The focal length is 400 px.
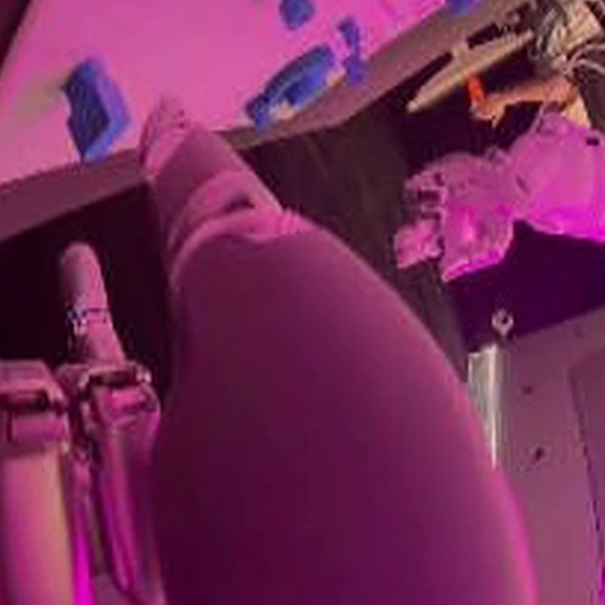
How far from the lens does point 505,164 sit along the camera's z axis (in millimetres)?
455

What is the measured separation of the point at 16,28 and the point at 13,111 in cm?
3.7

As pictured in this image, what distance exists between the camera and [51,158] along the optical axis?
0.174 m

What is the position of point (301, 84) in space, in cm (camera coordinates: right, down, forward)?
(0.3, -13.2, 29.3)

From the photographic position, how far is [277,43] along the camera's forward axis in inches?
8.92

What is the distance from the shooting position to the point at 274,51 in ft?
0.781

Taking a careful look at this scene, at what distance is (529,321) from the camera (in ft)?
9.480

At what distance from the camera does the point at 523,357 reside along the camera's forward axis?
273.2 cm

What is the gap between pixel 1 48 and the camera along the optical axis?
0.301 feet

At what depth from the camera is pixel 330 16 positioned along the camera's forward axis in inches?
9.13

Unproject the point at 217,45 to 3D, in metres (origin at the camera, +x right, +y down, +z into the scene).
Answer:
(-0.038, -0.104, 0.184)

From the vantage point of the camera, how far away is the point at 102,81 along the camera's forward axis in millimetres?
125

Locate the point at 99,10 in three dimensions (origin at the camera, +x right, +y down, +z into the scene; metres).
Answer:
(-0.060, -0.076, 0.104)
